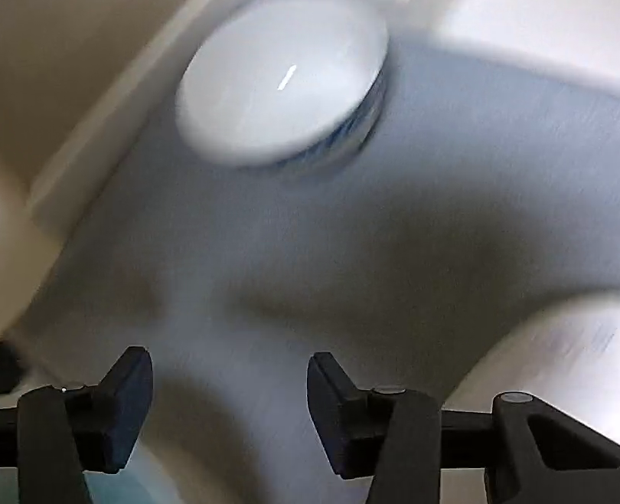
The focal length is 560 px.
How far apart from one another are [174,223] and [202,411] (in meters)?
0.125

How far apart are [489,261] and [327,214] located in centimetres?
9.3

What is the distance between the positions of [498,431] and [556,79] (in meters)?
0.288

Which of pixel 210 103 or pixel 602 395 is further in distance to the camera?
pixel 210 103

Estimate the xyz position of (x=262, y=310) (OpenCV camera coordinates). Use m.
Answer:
(-0.024, 0.031, 0.301)

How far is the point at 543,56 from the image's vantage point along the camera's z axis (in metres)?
0.324

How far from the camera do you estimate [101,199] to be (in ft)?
1.212

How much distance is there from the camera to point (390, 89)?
345mm

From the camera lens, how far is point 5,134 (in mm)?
308

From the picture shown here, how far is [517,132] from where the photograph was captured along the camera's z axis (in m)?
0.306

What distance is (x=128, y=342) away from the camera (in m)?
0.318

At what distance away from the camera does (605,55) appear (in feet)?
1.023

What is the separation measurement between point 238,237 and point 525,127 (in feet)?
0.581

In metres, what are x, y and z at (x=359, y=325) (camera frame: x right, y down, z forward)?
(0.024, 0.036, 0.278)

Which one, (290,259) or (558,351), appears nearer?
(558,351)

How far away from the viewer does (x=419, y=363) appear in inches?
10.30

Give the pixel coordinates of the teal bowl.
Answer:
[137, 497]
